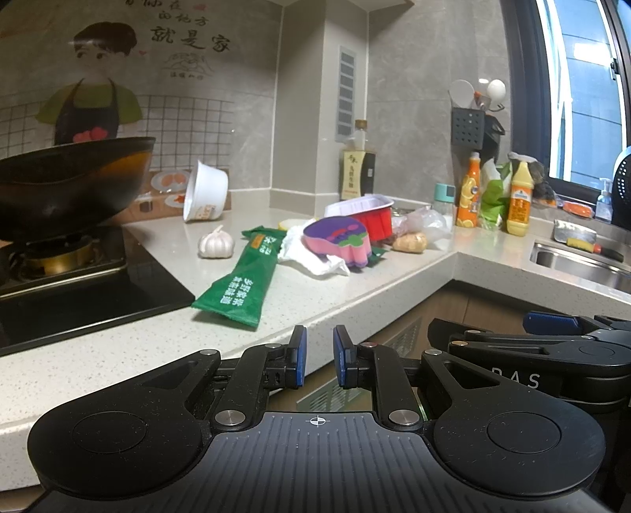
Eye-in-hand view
**Question:** Between the oil bottle at [357, 166] and the stove at [91, 292], what's the distance? No need to be exact.
**Answer:** 664 mm

**Question:** which one is more distant the red tray at [373, 217] or the spot at pixel [440, 304]
**Answer:** The spot at pixel [440, 304]

**Question:** I need to know if the spot at pixel [419, 100] is closer than 930 mm to the camera.
**Answer:** Yes

**Question:** what is distance of the oil bottle at [357, 166] to the camera
No need to be exact.
**Answer:** 738 mm

**Question:** In this picture, how far from the camera is the speckled counter at [355, 284]? No need to be exact.
**Answer:** 333 mm

**Question:** Quick one: the tipped white paper bowl at [205, 191] or the stove at [91, 292], which is farther out from the camera?
**Answer:** The tipped white paper bowl

